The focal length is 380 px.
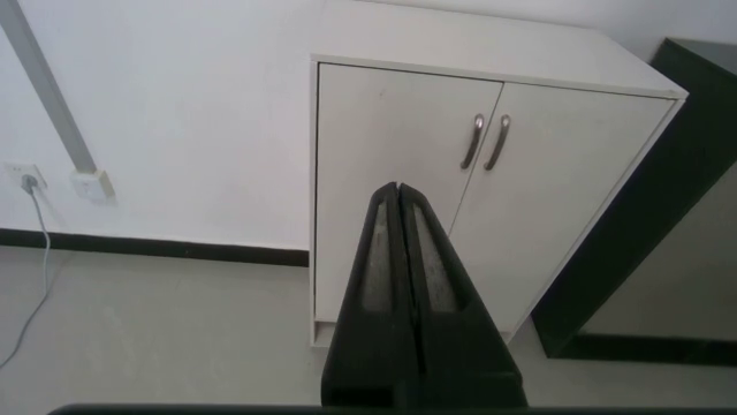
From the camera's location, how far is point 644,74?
0.557m

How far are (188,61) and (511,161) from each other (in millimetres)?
653

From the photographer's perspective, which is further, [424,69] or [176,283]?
[176,283]

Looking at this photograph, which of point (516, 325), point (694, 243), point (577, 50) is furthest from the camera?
point (516, 325)

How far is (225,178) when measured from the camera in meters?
0.966

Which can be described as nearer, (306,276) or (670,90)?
(670,90)

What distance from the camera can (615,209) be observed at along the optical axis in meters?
0.826

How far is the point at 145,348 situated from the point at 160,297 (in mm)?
148

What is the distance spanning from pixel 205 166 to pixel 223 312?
41.2 cm

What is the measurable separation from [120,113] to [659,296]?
1.294 m

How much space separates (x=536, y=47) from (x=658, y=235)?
437 millimetres

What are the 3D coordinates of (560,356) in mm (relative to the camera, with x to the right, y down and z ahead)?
(551, 415, 1075)

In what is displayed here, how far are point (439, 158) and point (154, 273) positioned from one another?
0.951 meters

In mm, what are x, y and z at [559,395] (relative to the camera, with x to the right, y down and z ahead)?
(516, 496, 1010)

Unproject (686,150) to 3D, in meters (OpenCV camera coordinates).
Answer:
(0.575, -0.108, 0.676)

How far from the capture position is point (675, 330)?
99.5 centimetres

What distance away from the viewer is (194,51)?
2.466ft

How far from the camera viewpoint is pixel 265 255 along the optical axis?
45.60 inches

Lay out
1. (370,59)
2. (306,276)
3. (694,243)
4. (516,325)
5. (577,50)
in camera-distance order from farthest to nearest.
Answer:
(306,276) > (516,325) > (694,243) > (577,50) > (370,59)

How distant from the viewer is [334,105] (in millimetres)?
513

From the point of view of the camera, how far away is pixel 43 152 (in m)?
0.915

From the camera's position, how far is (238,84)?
0.797 metres
